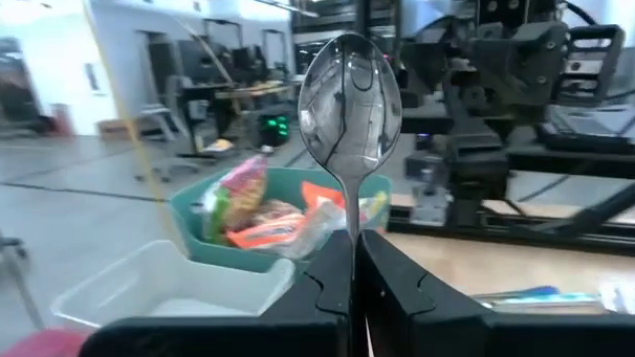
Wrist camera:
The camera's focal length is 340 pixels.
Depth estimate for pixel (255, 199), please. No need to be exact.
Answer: 46 centimetres
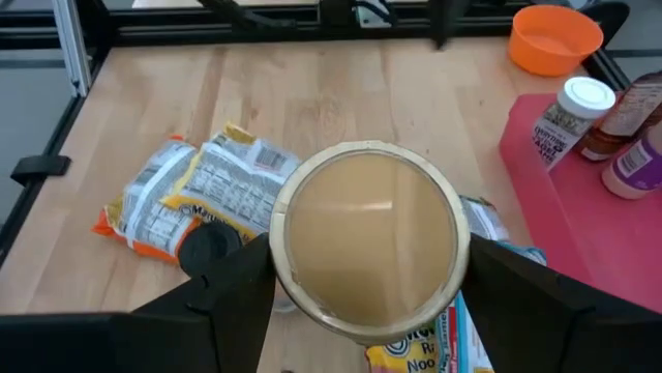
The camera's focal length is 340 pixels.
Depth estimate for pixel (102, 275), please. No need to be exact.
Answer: 33 centimetres
